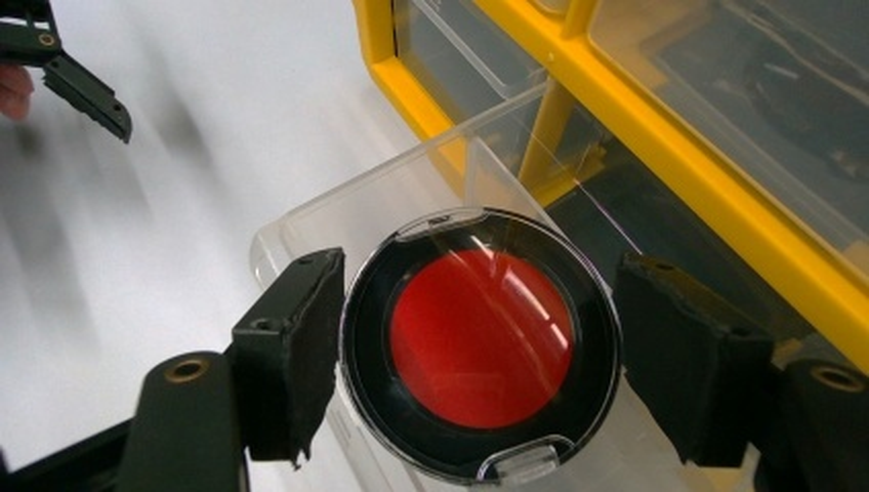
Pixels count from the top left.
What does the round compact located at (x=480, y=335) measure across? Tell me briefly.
I'd put it at 5.4 cm.
